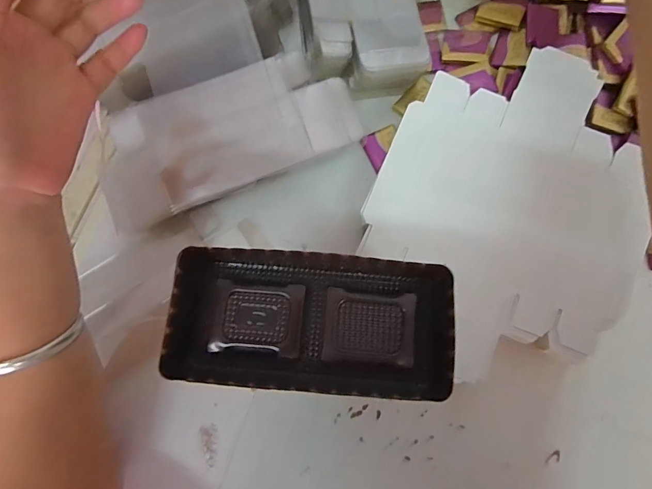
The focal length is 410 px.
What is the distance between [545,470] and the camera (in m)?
0.285

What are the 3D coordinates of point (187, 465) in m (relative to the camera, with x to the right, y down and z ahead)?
(-0.100, 0.160, 0.302)

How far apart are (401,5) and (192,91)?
18.2cm

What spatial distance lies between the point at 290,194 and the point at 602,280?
241 mm

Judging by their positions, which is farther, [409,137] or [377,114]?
[377,114]

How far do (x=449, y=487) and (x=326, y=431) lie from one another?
0.309 feet

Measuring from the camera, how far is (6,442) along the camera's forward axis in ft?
0.755

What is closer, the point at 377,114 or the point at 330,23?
the point at 330,23

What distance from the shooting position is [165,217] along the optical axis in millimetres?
329

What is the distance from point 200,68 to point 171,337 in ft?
0.761

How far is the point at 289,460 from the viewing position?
0.979 ft

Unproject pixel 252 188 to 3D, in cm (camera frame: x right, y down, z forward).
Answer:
(-6.1, -4.7, 34.0)

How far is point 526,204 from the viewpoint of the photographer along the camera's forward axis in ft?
0.979

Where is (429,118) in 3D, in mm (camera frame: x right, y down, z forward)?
(79, -96, 304)

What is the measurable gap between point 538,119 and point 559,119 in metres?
0.016

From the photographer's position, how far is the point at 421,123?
0.304 m

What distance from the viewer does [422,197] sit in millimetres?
302

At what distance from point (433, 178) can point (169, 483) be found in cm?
29.4

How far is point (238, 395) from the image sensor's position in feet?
1.028

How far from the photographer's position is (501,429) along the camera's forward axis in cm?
29.2

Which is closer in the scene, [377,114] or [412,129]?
[412,129]
